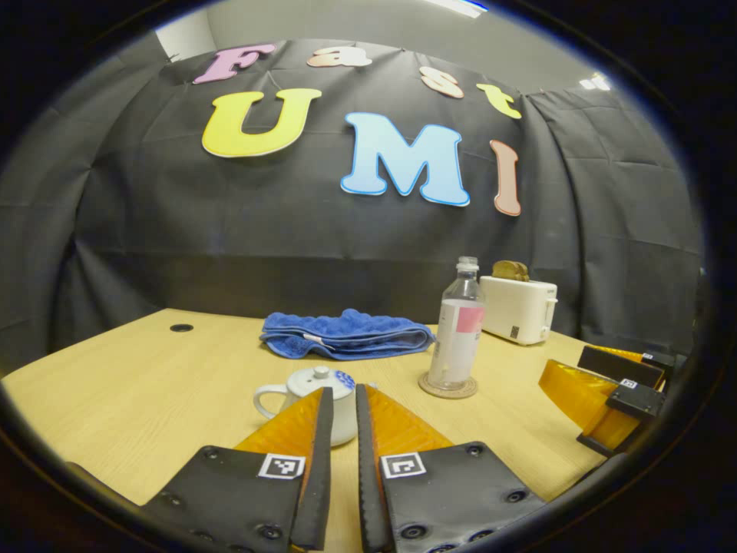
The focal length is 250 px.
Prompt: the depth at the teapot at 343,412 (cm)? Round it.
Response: 19 centimeters.

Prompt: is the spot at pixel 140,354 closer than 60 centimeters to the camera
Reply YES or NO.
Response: YES.

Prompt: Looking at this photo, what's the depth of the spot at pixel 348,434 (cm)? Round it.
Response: 19 centimeters.

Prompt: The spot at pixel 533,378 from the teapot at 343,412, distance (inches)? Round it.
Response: 14 inches.

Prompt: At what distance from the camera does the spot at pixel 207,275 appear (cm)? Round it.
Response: 57 centimeters.

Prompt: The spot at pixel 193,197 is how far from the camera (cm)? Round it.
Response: 52 centimeters.

